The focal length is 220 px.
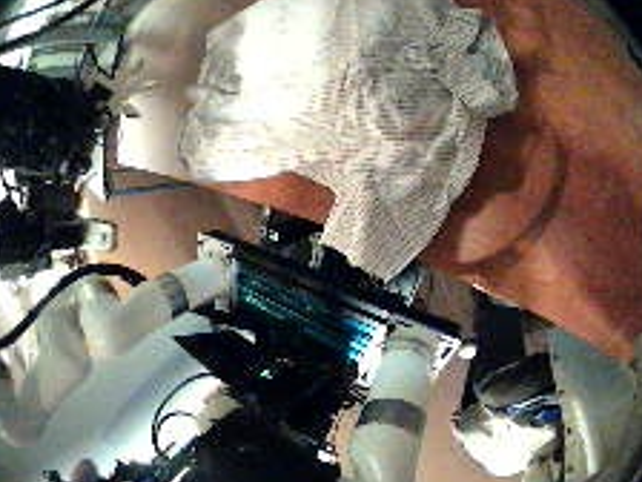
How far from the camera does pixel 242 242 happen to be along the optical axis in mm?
475

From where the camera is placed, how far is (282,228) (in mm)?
483

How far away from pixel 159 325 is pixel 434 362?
1.633 feet

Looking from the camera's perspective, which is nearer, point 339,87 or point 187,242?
point 339,87

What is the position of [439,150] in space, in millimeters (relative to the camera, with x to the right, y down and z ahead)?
(125, -96, 204)

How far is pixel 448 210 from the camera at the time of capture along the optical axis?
22.9cm

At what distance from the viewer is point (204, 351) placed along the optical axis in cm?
38.4

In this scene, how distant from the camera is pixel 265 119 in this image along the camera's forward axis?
0.905 feet

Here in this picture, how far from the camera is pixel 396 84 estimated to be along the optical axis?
20.1cm

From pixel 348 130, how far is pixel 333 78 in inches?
2.77

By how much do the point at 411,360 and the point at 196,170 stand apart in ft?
1.501

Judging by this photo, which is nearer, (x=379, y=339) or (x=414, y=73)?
(x=414, y=73)

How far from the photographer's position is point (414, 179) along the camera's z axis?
220 mm

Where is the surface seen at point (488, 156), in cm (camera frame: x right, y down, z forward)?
(18.5, -9.5, 19.6)

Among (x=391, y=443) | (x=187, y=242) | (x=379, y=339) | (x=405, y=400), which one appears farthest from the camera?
(x=187, y=242)

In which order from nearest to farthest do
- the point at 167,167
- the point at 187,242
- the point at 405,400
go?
1. the point at 405,400
2. the point at 167,167
3. the point at 187,242

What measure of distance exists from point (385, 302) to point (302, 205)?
22.0cm

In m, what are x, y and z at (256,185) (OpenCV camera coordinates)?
(-0.100, -0.089, 0.326)

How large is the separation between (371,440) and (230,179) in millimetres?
385

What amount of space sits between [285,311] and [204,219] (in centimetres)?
133.9

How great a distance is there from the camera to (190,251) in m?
1.656

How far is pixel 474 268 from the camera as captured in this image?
22.9 cm
